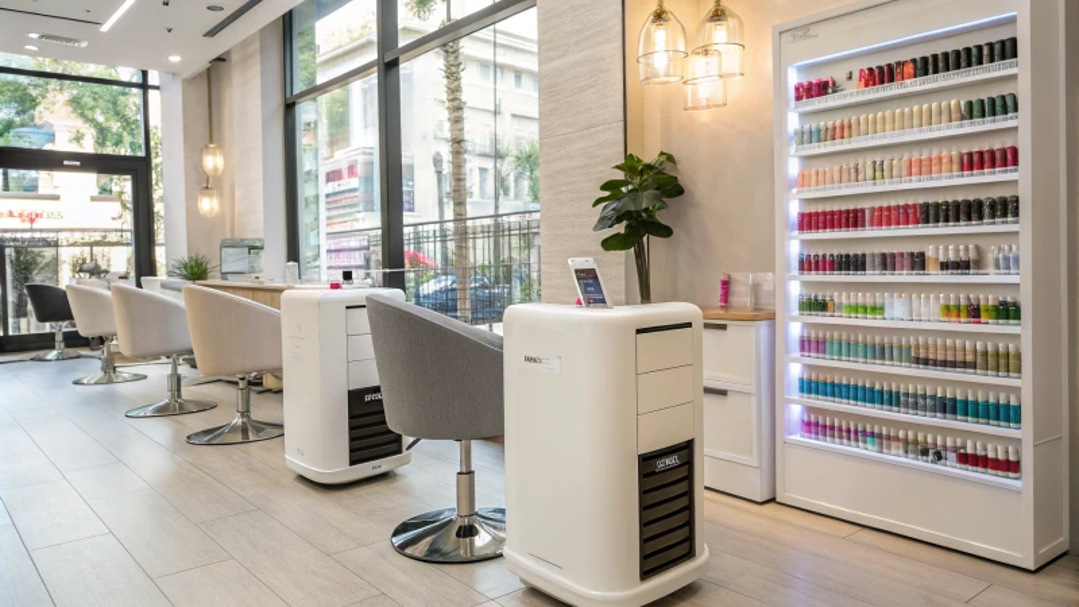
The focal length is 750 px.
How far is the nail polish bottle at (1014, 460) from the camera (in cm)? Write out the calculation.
Edge pixels: (1013, 446), (1014, 478)
True size ≈ 11.1 cm
Size in the image = √((1014 - 1013)² + (478 - 446)²) = 32 px
Distance from the camera = focal length × true size / size in the image = 750 × 11.1 / 32 = 260.2 cm
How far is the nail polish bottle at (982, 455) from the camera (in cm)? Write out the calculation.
Edge pixels: (981, 442), (982, 472)
True size ≈ 10.7 cm
Size in the image = √((982 - 981)² + (472 - 442)²) = 30 px
Distance from the camera = focal length × true size / size in the image = 750 × 10.7 / 30 = 267.5 cm
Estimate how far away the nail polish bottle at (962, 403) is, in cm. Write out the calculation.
Edge pixels: (962, 389), (962, 421)
True size ≈ 11.4 cm
Size in the image = 421 - 389 = 32 px
Distance from the camera = focal length × true size / size in the image = 750 × 11.4 / 32 = 267.2 cm
